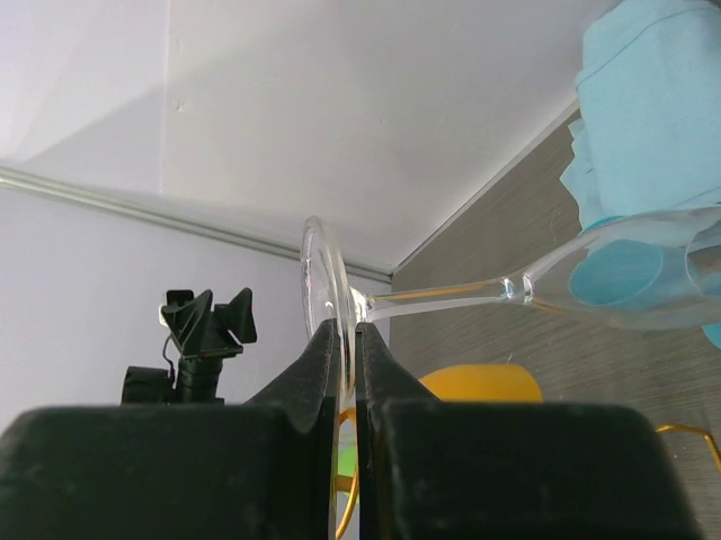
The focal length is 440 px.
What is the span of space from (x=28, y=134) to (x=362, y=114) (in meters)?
0.659

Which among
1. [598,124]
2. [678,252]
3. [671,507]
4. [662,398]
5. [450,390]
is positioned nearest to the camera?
[671,507]

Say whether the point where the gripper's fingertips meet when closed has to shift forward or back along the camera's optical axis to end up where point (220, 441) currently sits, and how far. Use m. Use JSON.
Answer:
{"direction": "back", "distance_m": 0.116}

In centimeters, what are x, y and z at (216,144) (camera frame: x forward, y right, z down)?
(83.7, -26.1, -24.8)

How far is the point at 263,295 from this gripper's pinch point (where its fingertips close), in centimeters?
95.5

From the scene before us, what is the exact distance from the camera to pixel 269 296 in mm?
1084

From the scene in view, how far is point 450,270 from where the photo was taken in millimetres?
888

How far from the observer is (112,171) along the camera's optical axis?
931 millimetres

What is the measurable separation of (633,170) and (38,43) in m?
0.847

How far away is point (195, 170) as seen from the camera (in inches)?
35.81

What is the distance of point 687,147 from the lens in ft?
1.361

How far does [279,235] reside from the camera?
3.610 feet

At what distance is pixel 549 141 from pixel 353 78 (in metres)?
0.323

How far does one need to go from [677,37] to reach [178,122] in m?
0.736

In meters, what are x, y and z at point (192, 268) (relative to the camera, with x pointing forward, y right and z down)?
(1.041, -0.383, -0.016)

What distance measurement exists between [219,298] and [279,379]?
991 millimetres

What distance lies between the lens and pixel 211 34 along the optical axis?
0.637 metres

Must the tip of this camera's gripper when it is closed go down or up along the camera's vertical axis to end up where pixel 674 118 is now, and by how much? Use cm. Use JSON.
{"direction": "up", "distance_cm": 17.2}

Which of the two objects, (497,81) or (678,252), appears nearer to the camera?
(678,252)

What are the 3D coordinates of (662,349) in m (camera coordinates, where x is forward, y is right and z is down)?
(0.442, 0.312, 0.075)

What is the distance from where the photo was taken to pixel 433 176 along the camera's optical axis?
2.818ft

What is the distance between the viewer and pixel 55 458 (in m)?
0.031

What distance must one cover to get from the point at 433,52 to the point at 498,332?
16.96 inches

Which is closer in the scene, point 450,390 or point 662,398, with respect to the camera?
point 450,390

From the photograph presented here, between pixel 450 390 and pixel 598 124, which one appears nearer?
pixel 450 390

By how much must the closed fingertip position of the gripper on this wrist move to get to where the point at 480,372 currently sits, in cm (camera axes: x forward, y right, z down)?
(20.0, 10.2, 6.0)

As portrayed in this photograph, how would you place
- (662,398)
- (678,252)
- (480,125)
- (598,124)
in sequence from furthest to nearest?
(480,125), (598,124), (662,398), (678,252)
